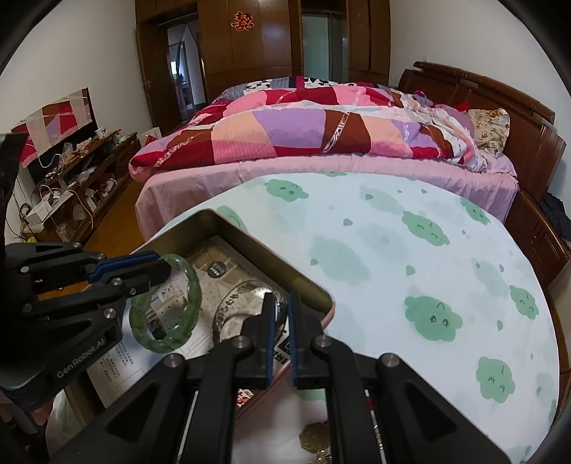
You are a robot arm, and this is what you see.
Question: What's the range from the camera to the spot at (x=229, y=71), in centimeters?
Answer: 220.6 cm

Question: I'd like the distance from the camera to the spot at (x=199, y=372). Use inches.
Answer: 2.4 in

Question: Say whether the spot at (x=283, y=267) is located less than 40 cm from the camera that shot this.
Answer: yep

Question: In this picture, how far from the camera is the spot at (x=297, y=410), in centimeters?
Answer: 11.9 cm

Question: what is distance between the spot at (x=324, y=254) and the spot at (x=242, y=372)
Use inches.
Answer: 6.5 in

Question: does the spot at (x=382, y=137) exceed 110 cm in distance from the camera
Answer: nope

